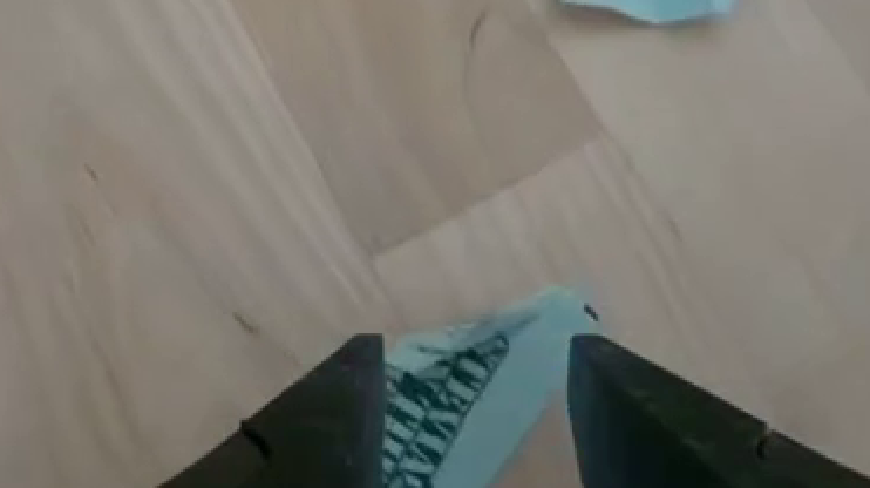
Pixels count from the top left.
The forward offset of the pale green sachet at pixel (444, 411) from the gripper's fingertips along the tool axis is 1 cm.
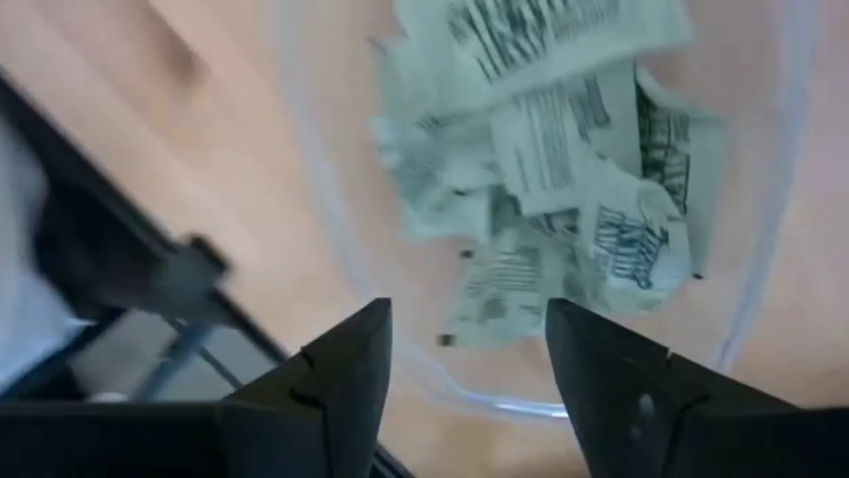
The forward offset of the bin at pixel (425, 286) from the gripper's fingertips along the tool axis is 7 cm.
